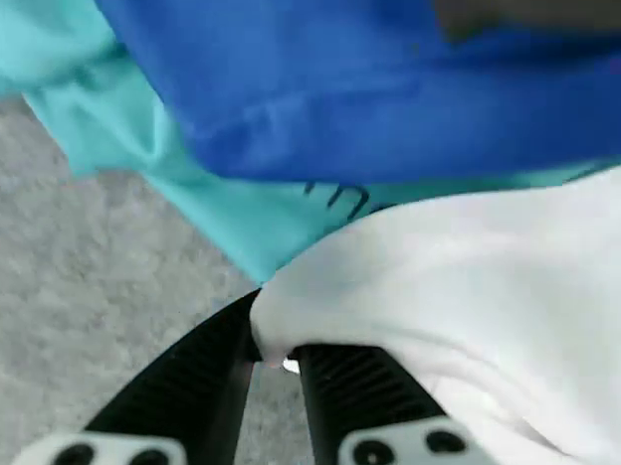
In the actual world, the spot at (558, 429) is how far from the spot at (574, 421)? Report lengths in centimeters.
Approximately 0.6 centimeters
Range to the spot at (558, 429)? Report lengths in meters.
Approximately 0.151 meters
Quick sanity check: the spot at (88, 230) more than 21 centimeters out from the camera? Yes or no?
No
